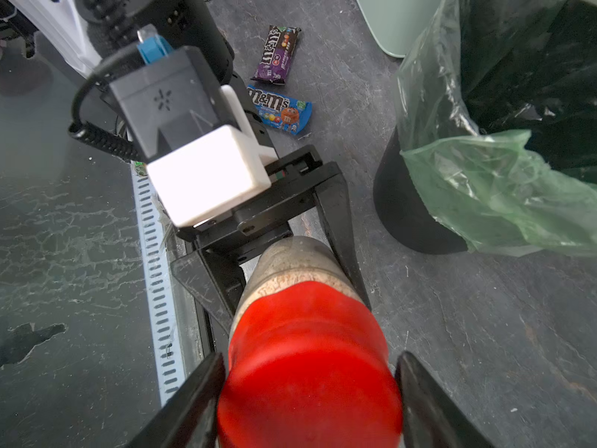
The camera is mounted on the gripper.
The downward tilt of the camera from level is 76°.
